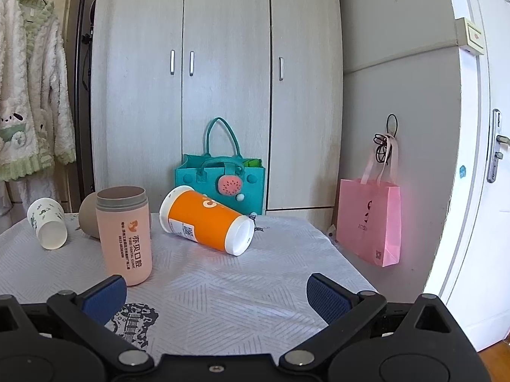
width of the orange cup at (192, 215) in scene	68 mm
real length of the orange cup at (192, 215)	153 mm
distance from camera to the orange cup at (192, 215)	425 mm
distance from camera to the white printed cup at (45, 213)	401 mm
